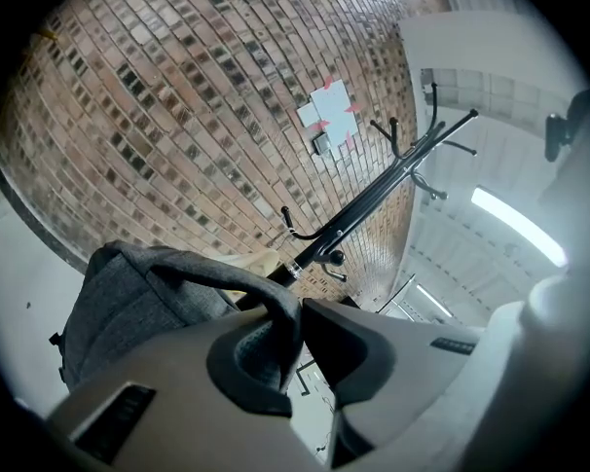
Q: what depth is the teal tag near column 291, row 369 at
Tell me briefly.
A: The camera can't see the teal tag from here.
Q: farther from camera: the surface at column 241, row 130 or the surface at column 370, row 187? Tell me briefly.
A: The surface at column 241, row 130 is further away.
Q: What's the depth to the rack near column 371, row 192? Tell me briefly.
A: I'd estimate 12.4 in.
